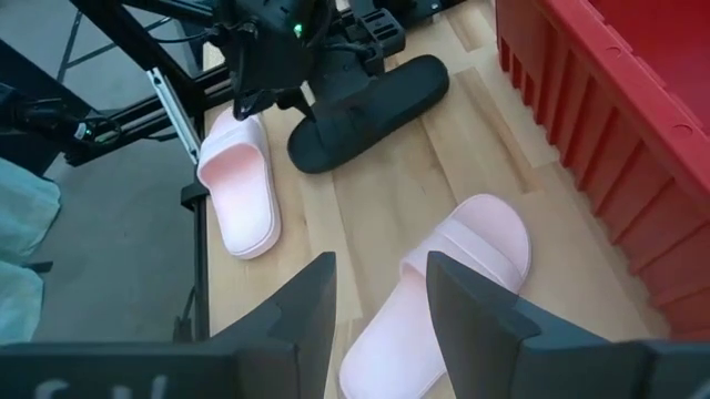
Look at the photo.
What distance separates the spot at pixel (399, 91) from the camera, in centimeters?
48.2 cm
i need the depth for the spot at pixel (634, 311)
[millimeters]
323 mm
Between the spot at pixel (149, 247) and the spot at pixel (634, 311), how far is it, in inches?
70.6 in
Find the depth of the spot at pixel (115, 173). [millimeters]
1952 mm
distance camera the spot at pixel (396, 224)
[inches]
16.8 in
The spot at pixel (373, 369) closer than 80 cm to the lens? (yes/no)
Yes
